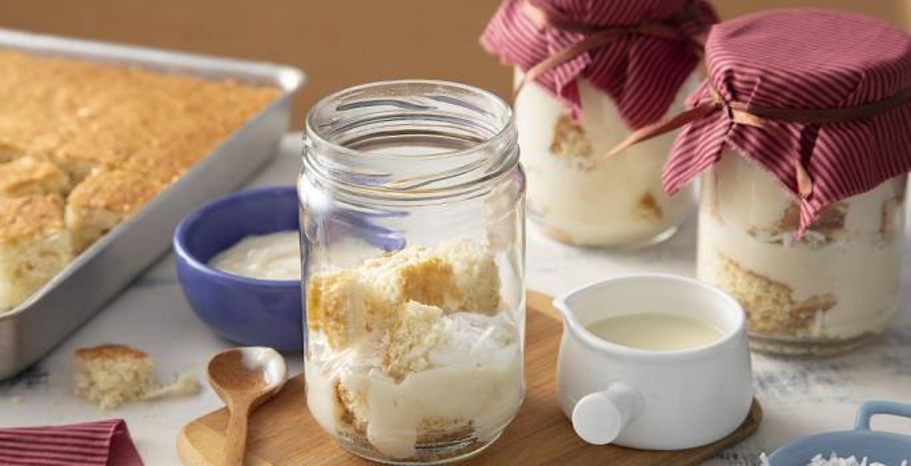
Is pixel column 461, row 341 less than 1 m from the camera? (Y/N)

Y

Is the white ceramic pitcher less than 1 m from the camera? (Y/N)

Y

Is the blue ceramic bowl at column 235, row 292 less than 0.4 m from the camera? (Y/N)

N

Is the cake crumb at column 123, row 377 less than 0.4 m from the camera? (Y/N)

N

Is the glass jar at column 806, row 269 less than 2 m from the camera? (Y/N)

Y

